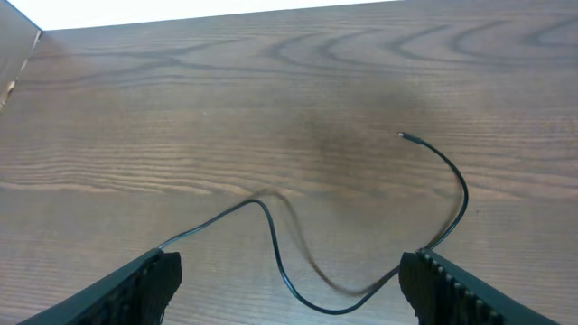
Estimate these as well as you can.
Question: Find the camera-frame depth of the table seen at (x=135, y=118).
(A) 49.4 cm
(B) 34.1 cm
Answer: A

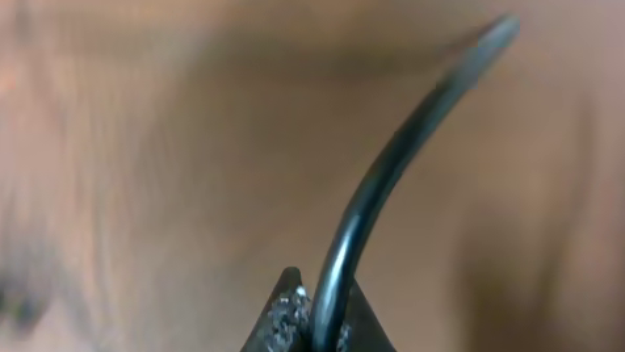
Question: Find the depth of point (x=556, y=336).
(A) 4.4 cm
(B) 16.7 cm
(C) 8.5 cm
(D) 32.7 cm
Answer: B

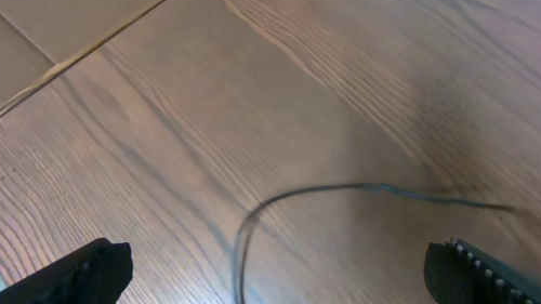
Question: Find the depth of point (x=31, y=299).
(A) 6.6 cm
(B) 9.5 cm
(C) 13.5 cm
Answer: A

